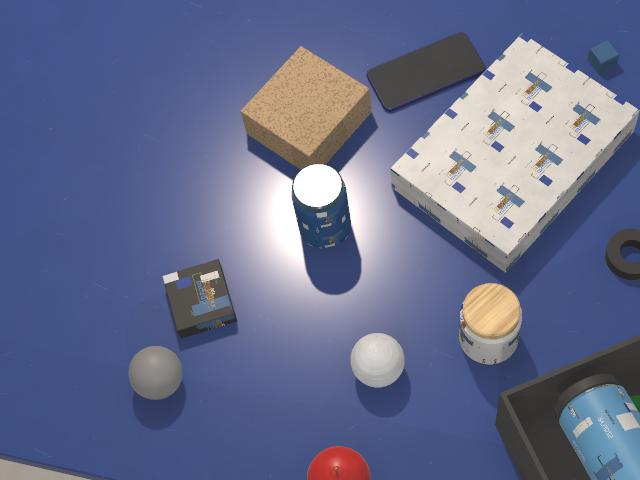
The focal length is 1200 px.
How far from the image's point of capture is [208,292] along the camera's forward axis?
1.546 m

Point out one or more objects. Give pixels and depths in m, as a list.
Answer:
- box [199, 298]: 1.543 m
- block [603, 57]: 1.647 m

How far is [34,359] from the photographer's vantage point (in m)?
1.557

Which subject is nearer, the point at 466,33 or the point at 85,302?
the point at 85,302

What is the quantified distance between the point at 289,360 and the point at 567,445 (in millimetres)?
358

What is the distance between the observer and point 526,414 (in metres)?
1.460

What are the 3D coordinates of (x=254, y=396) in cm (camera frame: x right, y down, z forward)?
(-8.2, 19.6, 151.0)

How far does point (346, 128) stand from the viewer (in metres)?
1.633

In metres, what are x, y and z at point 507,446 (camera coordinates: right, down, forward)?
(0.225, 0.248, 1.443)

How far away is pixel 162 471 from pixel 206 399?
0.341 feet

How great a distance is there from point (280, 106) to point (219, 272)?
24.3cm

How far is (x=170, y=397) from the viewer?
1519 millimetres

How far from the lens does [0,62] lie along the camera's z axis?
1767 mm

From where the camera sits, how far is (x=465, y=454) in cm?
145.4

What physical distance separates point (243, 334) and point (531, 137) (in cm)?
45.4

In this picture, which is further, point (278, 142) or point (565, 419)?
point (278, 142)

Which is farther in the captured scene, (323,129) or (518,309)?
(323,129)

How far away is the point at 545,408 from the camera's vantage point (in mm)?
1467
